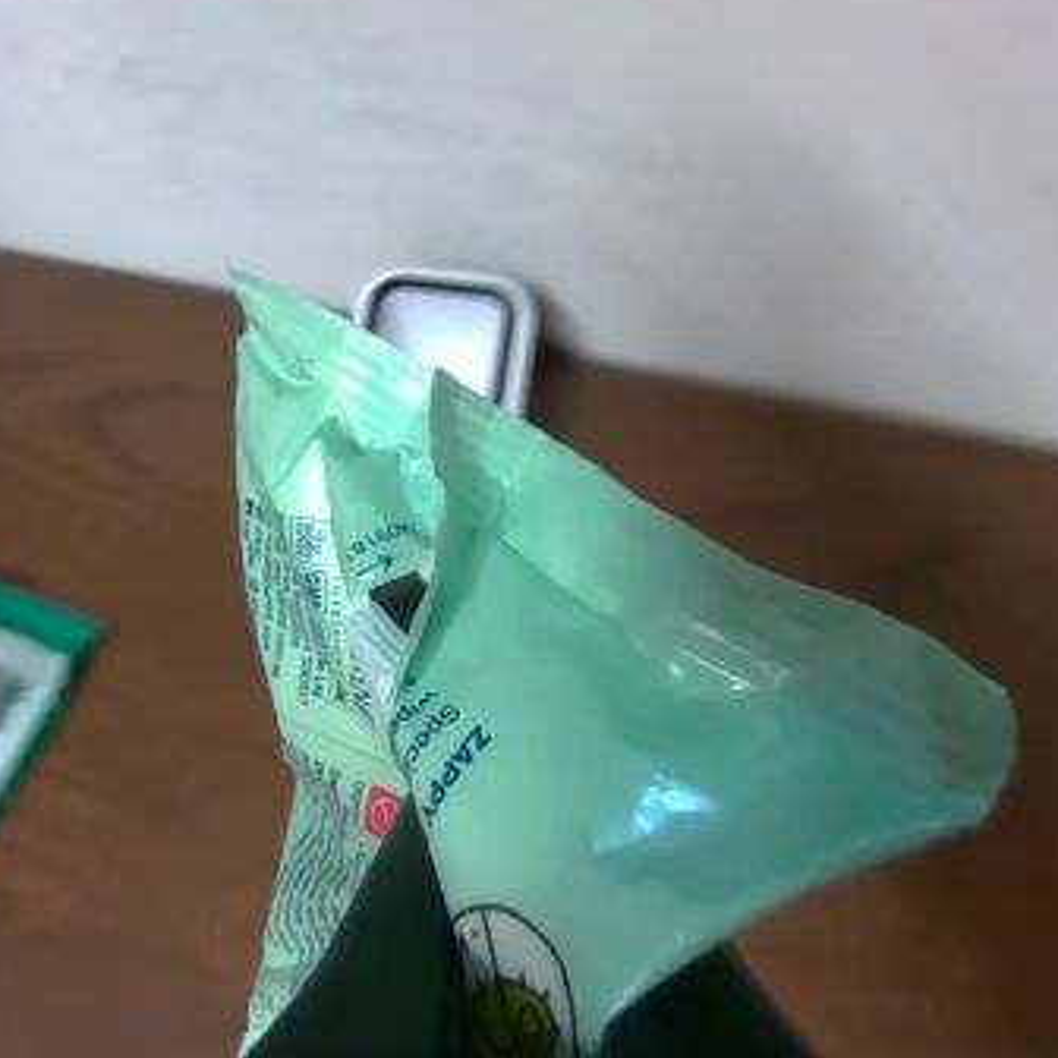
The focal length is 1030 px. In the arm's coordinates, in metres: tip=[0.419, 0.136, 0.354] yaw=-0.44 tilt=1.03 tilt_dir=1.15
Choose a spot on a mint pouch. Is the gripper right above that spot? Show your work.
Mint pouch: at (555, 719)
Where the gripper would land: (511, 864)
Gap right in the image ≈ 0.005 m
Gap up in the image ≈ 0.004 m
Image right, in the arm's axes = (cos(yaw), sin(yaw)) = (cos(-0.44), sin(-0.44)) = (0.905, -0.426)
Image up, in the arm's axes = (-sin(yaw), cos(yaw)) = (0.426, 0.905)
Move = gap right * image right + gap up * image up = 0.005 * (0.905, -0.426) + 0.004 * (0.426, 0.905) = (0.006, 0.001) m
New position = tip + move = (0.419, 0.136) + (0.006, 0.001) = (0.425, 0.137) m
Length of the move = sqrt(0.006^2 + 0.001^2) = 0.006 m
Lined up (within 0.02 m)? 0.006 < 0.02, so yes
